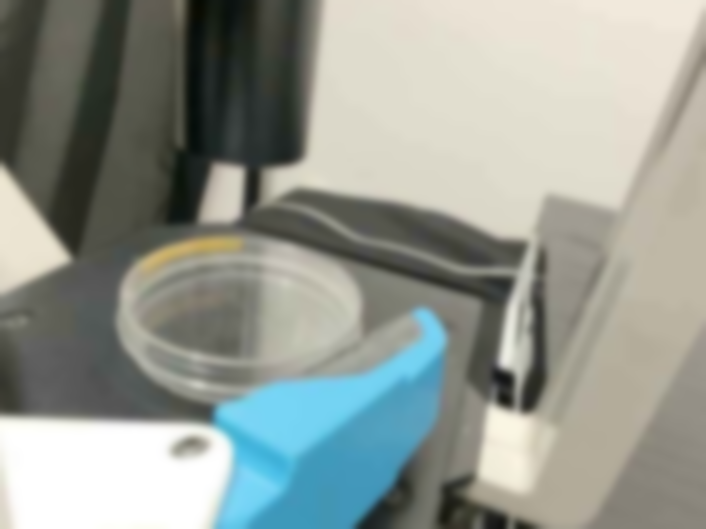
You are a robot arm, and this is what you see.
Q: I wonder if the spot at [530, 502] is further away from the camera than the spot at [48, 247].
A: No.
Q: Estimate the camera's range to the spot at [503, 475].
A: Approximately 14.7 centimeters.
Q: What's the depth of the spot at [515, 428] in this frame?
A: Approximately 16.2 centimeters.
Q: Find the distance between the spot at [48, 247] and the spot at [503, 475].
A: Approximately 19.2 centimeters.
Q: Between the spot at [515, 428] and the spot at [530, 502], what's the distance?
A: Approximately 2.2 centimeters.
